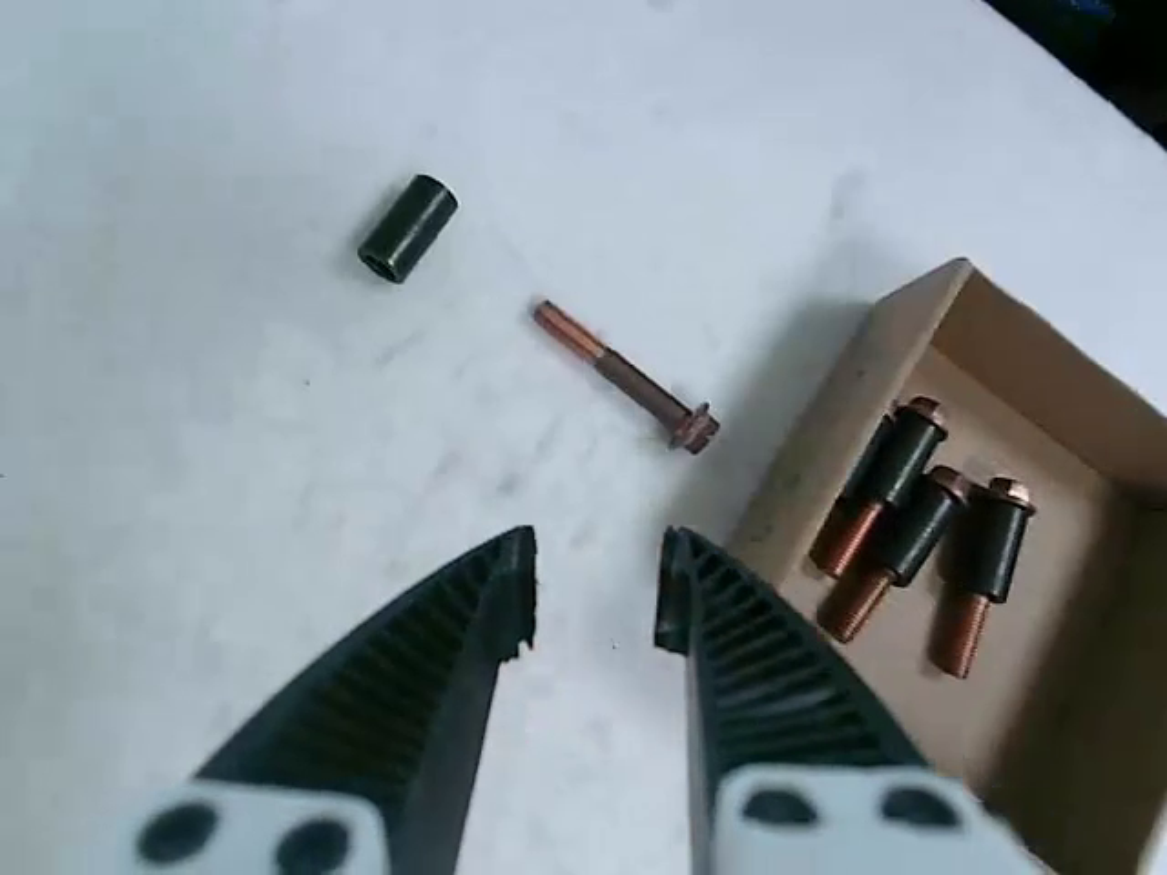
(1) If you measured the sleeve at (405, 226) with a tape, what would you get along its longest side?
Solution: around 3.7 cm
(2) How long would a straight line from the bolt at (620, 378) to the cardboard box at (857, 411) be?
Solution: around 7.9 cm
